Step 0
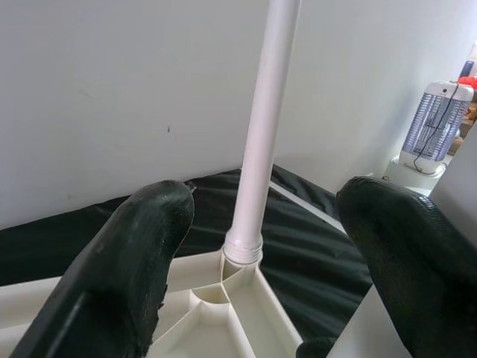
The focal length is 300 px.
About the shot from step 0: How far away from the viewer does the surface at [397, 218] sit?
roughly 2.9 inches
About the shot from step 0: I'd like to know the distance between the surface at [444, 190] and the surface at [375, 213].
roughly 0.8 inches
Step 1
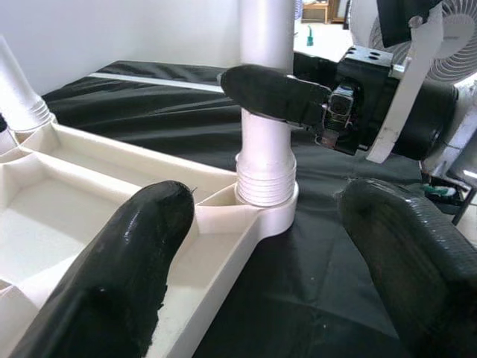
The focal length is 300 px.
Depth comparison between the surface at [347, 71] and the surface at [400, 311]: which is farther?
the surface at [347, 71]
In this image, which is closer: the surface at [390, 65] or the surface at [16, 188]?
the surface at [390, 65]
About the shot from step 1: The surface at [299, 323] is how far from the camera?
roughly 8.9 inches
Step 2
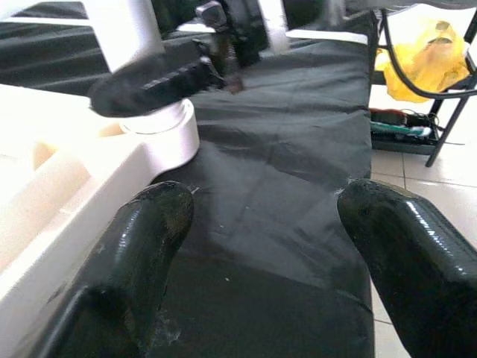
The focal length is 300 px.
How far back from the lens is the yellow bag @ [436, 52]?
roughly 32.0 inches
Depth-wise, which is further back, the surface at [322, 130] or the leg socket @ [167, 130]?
the surface at [322, 130]
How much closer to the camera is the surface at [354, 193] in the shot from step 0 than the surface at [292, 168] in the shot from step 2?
5.9 inches
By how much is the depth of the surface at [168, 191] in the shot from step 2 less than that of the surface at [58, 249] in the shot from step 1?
7.0 inches
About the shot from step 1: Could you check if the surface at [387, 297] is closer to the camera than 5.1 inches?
yes
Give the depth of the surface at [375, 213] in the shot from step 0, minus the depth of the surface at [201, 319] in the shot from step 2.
-3.4 inches
